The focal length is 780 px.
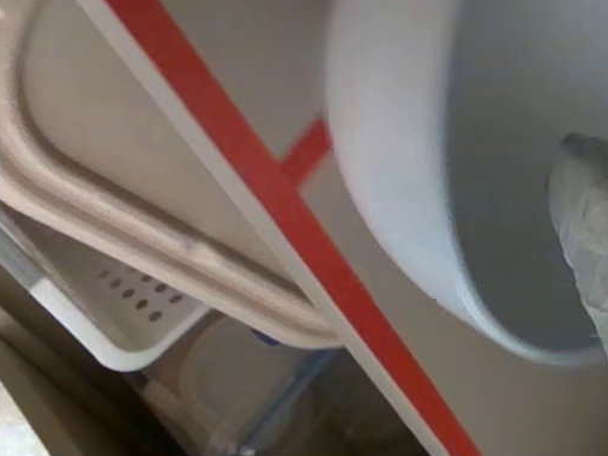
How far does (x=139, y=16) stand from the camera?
0.152m

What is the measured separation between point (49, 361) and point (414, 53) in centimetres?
49.4

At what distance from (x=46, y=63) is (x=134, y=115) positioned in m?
0.035

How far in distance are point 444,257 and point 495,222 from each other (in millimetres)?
53

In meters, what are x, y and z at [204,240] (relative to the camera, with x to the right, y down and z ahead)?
(-0.038, 0.004, 0.288)

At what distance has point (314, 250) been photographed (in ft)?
0.656

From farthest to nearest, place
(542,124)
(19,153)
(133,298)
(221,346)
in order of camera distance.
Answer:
(221,346) → (133,298) → (19,153) → (542,124)

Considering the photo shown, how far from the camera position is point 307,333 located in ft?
1.097

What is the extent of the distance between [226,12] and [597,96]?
0.098 metres

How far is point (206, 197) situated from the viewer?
0.282 m

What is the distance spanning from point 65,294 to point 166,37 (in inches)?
10.46

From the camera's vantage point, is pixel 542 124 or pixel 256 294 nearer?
pixel 542 124

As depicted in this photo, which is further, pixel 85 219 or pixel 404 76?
pixel 85 219

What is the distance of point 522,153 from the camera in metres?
0.202

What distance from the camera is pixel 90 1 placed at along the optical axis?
15.0 cm

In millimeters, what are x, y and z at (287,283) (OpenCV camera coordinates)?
(-8, 22, 316)

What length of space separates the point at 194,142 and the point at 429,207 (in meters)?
0.069

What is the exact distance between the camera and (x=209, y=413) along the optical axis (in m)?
0.509

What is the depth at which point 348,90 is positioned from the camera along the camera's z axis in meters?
0.138

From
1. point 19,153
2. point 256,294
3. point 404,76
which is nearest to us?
point 404,76

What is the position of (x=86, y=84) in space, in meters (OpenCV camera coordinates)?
(-0.071, -0.047, 0.245)

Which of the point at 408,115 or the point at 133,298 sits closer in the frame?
the point at 408,115

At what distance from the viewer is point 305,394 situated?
484 millimetres
